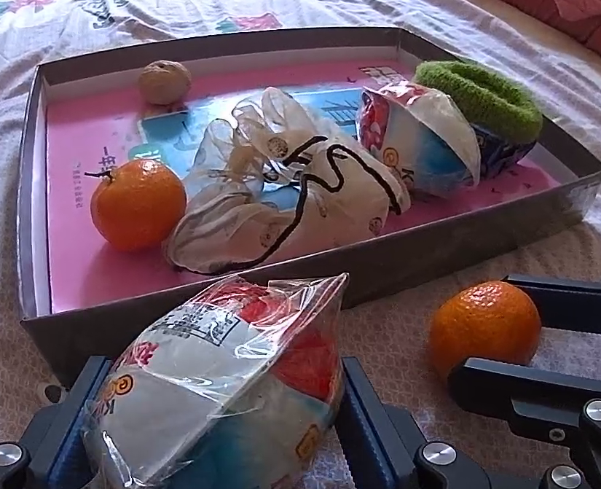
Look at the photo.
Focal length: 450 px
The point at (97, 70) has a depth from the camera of 0.273m.
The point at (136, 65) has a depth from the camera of 0.285m.
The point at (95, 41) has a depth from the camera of 0.346m.
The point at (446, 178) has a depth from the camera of 0.200m.
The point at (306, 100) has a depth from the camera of 0.293m.
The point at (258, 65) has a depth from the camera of 0.324m.
